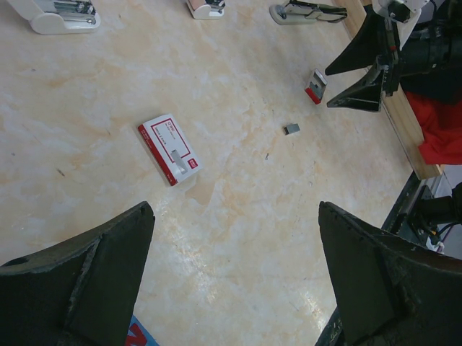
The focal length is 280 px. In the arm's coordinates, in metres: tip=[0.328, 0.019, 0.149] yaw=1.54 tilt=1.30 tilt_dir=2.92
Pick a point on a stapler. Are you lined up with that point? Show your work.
Stapler: pixel (48, 16)
Going straight down, the gripper lands at: (151, 240)
Gap right in the picture ≈ -0.119 m
Gap up in the picture ≈ 0.173 m
Picture right, in the arm's axes = (cos(yaw), sin(yaw)) = (cos(1.54), sin(1.54)) = (0.031, 1.000)
Picture up, in the arm's axes = (-sin(yaw), cos(yaw)) = (-1.000, 0.031)
Move = gap right × picture right + gap up × picture up = -0.119 × (0.031, 1.000) + 0.173 × (-1.000, 0.031) = (-0.177, -0.114) m
Goal = tip + move = (0.328, 0.019) + (-0.177, -0.114) = (0.151, -0.095) m
Length of the move = √((-0.177)² + (-0.114)²) = 0.211 m
Lined up (within 0.02 m)? 0.211 ≥ 0.02, so no
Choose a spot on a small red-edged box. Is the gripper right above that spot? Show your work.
Small red-edged box: pixel (316, 86)
Going straight down, the gripper lands at: (151, 240)
Gap right in the picture ≈ 0.277 m
Gap up in the picture ≈ 0.304 m
Picture right, in the arm's axes = (cos(yaw), sin(yaw)) = (cos(1.54), sin(1.54)) = (0.031, 1.000)
Picture up, in the arm's axes = (-sin(yaw), cos(yaw)) = (-1.000, 0.031)
Move = gap right × picture right + gap up × picture up = 0.277 × (0.031, 1.000) + 0.304 × (-1.000, 0.031) = (-0.295, 0.286) m
Goal = tip + move = (0.328, 0.019) + (-0.295, 0.286) = (0.033, 0.305) m
Length of the move = √((-0.295)² + 0.286²) = 0.411 m
Lined up (within 0.02 m)? 0.411 ≥ 0.02, so no
